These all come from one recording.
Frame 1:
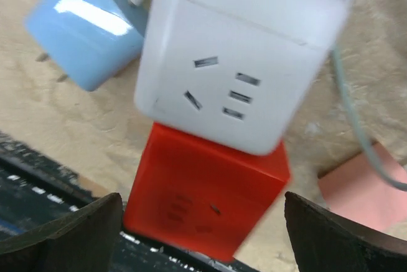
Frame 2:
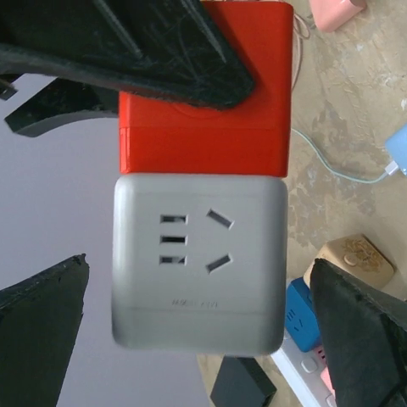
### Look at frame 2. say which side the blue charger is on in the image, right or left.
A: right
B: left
A

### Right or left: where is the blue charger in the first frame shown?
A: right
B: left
B

